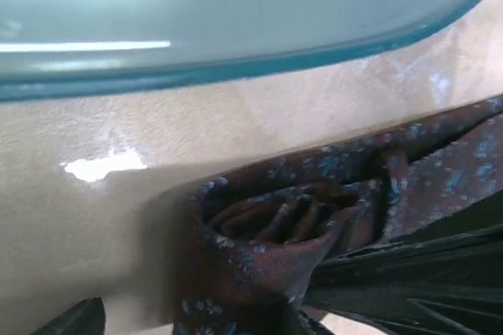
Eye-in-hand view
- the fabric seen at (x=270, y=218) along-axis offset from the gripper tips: 1.3 in.
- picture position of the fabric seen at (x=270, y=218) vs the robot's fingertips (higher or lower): Higher.
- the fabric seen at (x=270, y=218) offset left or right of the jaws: 1.1 in right.
